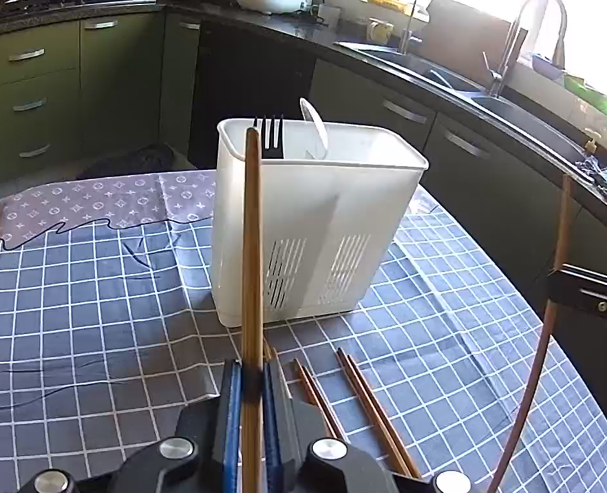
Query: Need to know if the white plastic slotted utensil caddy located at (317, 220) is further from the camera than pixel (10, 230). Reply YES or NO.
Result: NO
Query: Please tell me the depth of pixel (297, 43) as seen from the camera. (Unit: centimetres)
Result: 110 centimetres
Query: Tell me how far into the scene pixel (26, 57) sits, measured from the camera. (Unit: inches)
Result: 45 inches
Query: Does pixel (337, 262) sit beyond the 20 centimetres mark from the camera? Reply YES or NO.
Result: YES
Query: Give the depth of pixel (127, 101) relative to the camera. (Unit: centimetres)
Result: 162 centimetres
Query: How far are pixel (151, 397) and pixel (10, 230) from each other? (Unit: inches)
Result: 10 inches
